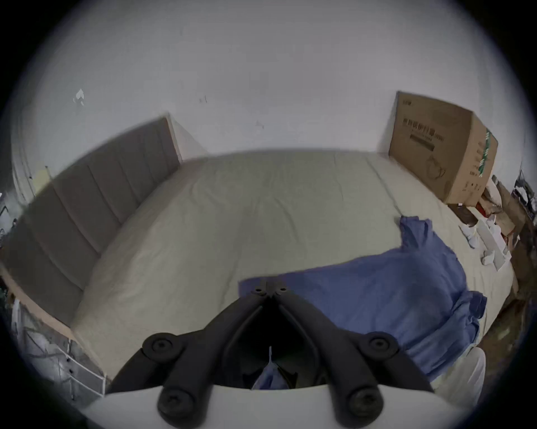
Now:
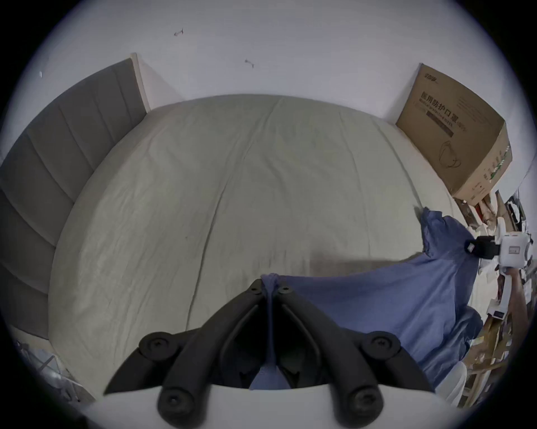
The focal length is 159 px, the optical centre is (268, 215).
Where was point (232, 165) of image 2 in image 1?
[254, 203]
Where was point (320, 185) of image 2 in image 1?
[314, 211]
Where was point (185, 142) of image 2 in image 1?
[218, 188]
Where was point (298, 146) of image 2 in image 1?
[299, 187]
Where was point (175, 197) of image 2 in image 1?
[216, 223]
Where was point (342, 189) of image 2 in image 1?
[331, 212]
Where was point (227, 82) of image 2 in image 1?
[244, 140]
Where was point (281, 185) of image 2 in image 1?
[287, 213]
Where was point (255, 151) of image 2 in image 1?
[269, 193]
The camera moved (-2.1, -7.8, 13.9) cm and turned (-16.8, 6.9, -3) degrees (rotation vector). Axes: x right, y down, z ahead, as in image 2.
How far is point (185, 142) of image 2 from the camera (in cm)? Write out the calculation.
Same point in image 1: (218, 188)
Lens distortion: too large to triangulate
Depth ≈ 38.0 cm
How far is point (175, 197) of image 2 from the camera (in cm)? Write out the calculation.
Same point in image 1: (216, 223)
Lens distortion: too large to triangulate
Depth ≈ 27.5 cm
